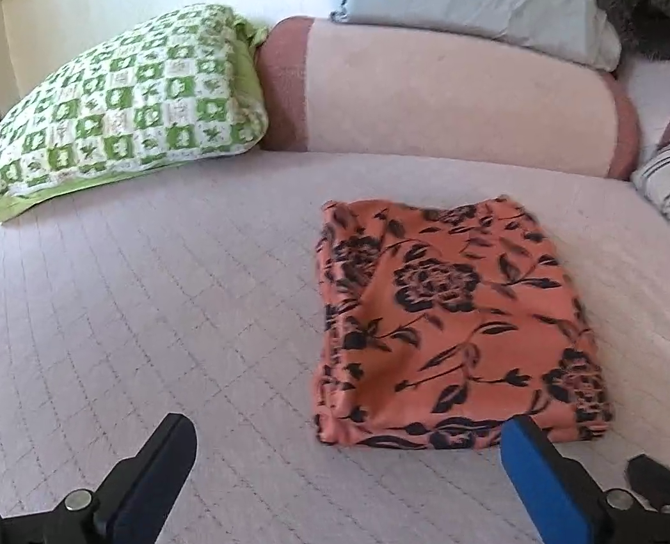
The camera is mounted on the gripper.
<question>How far into the scene is the spot at pixel (75, 141), counting from the camera?
A: 0.506 m
B: 0.343 m</question>
<answer>A: 0.506 m</answer>
<question>I'd like the distance from the camera to the spot at pixel (542, 351).
A: 0.272 m
B: 0.129 m
C: 0.576 m
D: 0.061 m</question>
<answer>A: 0.272 m</answer>
<question>What distance is the spot at pixel (336, 509) from the camera at?
A: 0.195 m
B: 0.102 m
C: 0.053 m
D: 0.375 m</question>
<answer>A: 0.195 m</answer>
<question>When you look at this photo, can you tell me which of the two, the spot at pixel (579, 321) or the spot at pixel (113, 522), is positioned farther away from the camera that took it?
A: the spot at pixel (579, 321)
B: the spot at pixel (113, 522)</question>
<answer>A: the spot at pixel (579, 321)</answer>
<question>Find the depth of the spot at pixel (425, 264).
A: 0.171 m
B: 0.753 m
C: 0.359 m</question>
<answer>C: 0.359 m</answer>
<question>What is the distance between the camera and the spot at pixel (475, 259)?
A: 0.197 m
B: 0.694 m
C: 0.370 m</question>
<answer>C: 0.370 m</answer>
